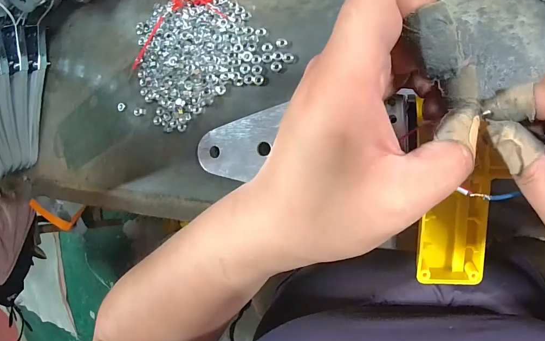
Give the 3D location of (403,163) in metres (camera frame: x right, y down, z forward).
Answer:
(0.047, -0.003, 0.113)

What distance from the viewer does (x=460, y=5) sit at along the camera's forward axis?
18.2 cm

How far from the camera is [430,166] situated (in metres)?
0.111

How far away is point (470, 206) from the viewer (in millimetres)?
183

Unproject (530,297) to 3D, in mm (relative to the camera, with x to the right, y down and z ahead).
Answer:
(219, 109, 208)

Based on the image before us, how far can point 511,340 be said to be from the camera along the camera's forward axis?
0.139 metres

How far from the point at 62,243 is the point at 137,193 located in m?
1.463

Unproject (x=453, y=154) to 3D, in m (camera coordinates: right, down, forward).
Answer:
(0.066, -0.007, 0.109)

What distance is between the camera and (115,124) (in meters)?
0.252

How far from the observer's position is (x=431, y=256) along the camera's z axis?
0.647 ft

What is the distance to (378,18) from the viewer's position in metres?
0.094

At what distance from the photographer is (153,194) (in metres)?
0.251

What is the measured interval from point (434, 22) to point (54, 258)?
1.787 metres

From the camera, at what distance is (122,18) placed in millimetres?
244
